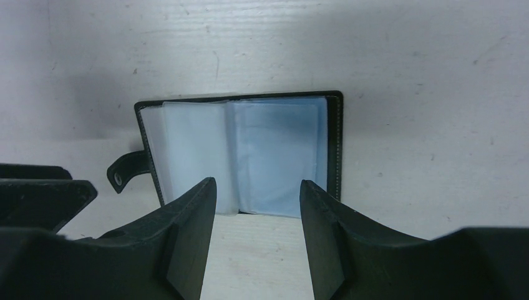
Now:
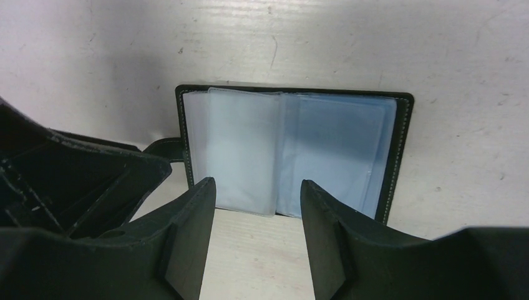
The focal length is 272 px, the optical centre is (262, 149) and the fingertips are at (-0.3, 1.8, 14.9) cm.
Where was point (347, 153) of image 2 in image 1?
[292, 149]
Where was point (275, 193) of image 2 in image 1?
[236, 193]
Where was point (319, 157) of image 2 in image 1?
[268, 156]
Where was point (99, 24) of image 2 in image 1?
[59, 53]
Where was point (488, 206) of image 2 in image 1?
[426, 186]
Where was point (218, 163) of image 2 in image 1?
[179, 171]
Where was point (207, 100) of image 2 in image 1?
[162, 114]
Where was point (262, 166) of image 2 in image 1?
[220, 169]
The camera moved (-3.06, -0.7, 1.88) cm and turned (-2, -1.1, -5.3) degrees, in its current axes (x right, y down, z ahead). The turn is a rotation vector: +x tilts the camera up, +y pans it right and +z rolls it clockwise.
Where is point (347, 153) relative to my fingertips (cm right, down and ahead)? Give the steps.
In image 1: (292, 149)
Lens distortion: small
Corrected for the turn = (292, 149) rotated by (2, 1.1, 5.3) degrees = (298, 143)
Disparity in x = 298 - 347 = -49 px
Pixels from centre = 298 - 262 = 36 px
Depth = (focal length × move right - pixels from centre × move ahead) / disparity = (272 × (-3.06) - 36 × 1.88) / (-49) = (-832.32 - 67.68) / (-49) = -900 / (-49) = 18.4 cm
Right of the camera = (x - centre x) × depth / focal length = (347 - 262) × 18.4 / 272 = 5.7 cm
Down from the camera = (y - centre y) × depth / focal length = (153 - 149) × 18.4 / 272 = 0.3 cm
From the fingertips = (right, down, depth) - fingertips = (5.7, 0.3, 18.4) - (-0.3, 1.8, 14.9) = (6.0, -1.5, 3.5) cm
Between the fingers? no
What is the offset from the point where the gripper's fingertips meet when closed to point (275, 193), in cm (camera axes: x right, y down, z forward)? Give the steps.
In image 1: (236, 193)
Lens distortion: small
Corrected for the turn = (236, 193) rotated by (2, 1.1, 5.3) degrees = (238, 181)
Disparity in x = 238 - 275 = -37 px
Pixels from centre = 238 - 262 = -24 px
Depth = (focal length × move right - pixels from centre × move ahead) / disparity = (272 × (-3.06) - (-24) × 1.88) / (-37) = (-832.32 - (-45.12)) / (-37) = -787.2 / (-37) = 21.3 cm
Right of the camera = (x - centre x) × depth / focal length = (275 - 262) × 21.3 / 272 = 1.0 cm
Down from the camera = (y - centre y) × depth / focal length = (193 - 149) × 21.3 / 272 = 3.4 cm
From the fingertips = (right, down, depth) - fingertips = (1.0, 3.4, 21.3) - (-0.3, 1.8, 14.9) = (1.3, 1.6, 6.4) cm
Between the fingers? no
